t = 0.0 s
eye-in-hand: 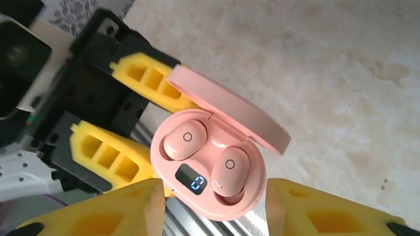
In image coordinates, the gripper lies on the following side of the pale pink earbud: right.
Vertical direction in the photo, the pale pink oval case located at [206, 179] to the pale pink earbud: up.
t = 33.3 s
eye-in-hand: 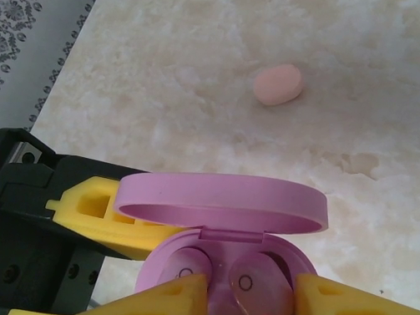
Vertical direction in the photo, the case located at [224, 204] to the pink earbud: down.
